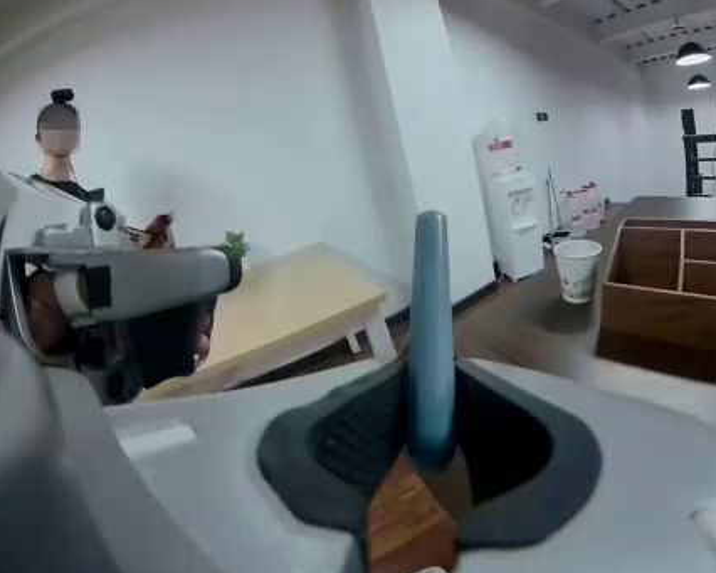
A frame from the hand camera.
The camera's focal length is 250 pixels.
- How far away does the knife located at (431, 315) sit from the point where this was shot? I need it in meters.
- 0.103 m
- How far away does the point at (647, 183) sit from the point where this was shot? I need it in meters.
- 2.338 m
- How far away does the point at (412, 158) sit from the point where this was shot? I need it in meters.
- 1.231 m
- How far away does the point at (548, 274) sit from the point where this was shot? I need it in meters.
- 0.398 m
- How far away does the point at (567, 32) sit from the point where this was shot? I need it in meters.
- 1.277 m
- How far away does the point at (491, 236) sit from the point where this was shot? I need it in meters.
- 1.725 m
